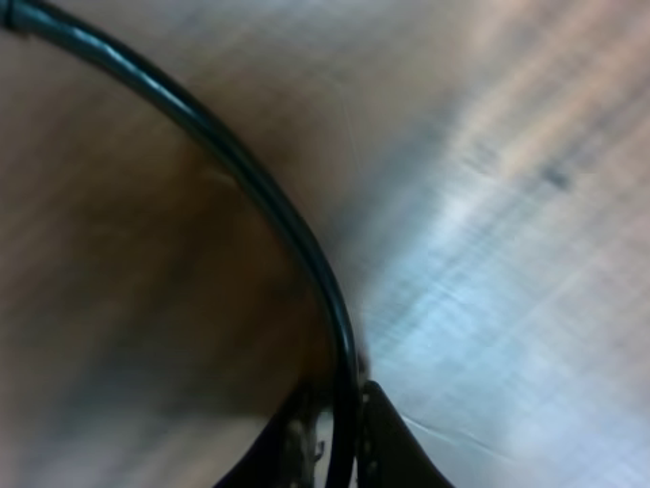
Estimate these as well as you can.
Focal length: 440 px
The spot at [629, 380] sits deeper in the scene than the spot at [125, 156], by 3 cm.
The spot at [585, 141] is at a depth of 8 cm.
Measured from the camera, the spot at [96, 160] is 7 cm away.
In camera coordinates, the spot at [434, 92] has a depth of 7 cm.
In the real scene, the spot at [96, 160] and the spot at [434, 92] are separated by 6 cm, point to point.
